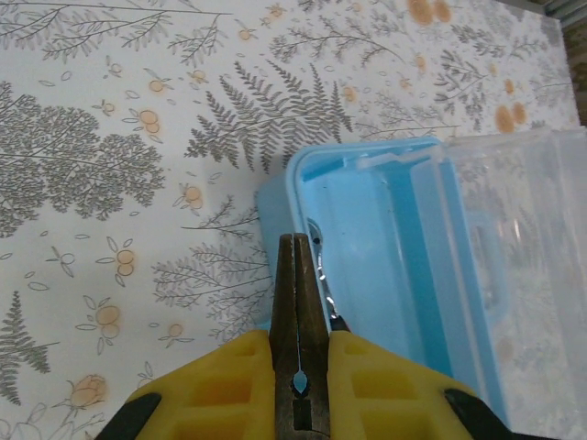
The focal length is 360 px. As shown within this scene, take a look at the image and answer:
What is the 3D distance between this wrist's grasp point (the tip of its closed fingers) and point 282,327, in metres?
0.015

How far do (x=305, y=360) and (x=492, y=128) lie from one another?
0.464 meters

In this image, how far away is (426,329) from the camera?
1.107 feet

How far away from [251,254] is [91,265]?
0.350 feet

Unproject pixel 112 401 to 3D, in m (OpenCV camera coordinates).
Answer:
(-0.113, 0.110, 0.216)

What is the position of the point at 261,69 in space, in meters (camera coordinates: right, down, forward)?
(-0.029, -0.125, 0.295)

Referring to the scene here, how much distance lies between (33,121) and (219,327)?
0.176 meters

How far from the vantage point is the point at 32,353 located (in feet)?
0.657

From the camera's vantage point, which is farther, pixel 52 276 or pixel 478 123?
pixel 478 123

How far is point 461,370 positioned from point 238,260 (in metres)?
0.177

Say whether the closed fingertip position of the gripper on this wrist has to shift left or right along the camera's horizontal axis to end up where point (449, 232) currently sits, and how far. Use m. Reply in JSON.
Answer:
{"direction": "right", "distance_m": 0.100}

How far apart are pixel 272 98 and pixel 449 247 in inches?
7.10

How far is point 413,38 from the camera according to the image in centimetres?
39.2

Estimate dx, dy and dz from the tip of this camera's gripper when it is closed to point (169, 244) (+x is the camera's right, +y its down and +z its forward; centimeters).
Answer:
(-8.9, -1.8, 14.9)

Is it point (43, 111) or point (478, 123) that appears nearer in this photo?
point (43, 111)

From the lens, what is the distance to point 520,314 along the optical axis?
1.413ft

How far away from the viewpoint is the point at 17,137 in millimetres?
209

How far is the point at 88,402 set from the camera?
210 millimetres

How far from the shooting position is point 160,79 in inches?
9.97

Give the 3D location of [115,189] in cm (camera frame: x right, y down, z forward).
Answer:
(-11.8, -2.0, 23.1)

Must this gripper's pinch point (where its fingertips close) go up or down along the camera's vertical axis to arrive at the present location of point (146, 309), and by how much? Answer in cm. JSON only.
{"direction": "down", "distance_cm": 2.4}

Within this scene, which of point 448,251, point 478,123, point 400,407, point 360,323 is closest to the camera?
point 400,407

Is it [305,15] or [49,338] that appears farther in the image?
[305,15]

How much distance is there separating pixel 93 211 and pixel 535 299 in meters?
0.499

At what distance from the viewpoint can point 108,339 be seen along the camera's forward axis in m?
0.219

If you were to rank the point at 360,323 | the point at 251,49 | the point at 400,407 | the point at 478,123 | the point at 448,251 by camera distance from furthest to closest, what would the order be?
the point at 478,123 → the point at 360,323 → the point at 251,49 → the point at 448,251 → the point at 400,407

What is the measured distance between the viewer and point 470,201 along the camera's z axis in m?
0.408
